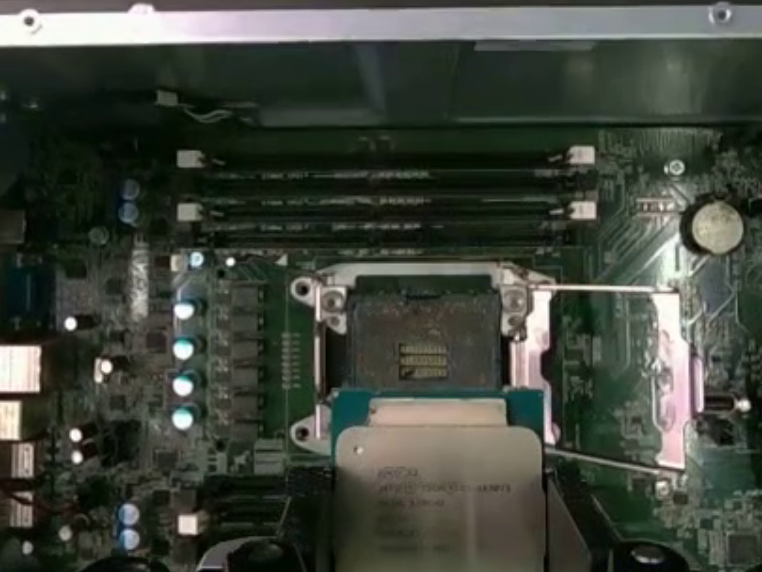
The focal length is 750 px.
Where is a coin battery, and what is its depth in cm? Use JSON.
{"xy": [717, 226], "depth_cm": 28.5}
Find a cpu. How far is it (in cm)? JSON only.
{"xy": [437, 516], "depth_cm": 15.1}
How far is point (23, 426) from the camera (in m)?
0.266
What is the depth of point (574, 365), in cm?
28.8
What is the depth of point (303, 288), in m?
0.292
